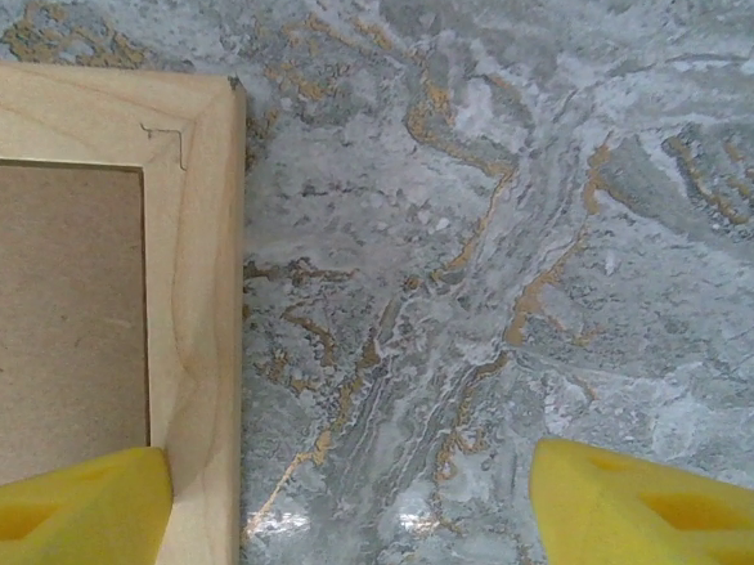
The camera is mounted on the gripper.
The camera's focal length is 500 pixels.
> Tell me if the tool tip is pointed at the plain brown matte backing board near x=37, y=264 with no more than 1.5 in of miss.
No
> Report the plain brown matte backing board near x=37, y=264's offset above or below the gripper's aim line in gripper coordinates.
Shift 3.3 cm up.
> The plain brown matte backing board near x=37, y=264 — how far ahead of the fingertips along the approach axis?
1.8 cm more.
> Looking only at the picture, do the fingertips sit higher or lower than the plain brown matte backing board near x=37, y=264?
The fingertips are lower in the picture.
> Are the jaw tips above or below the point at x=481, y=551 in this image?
The jaw tips appear above the point at x=481, y=551 in the image.
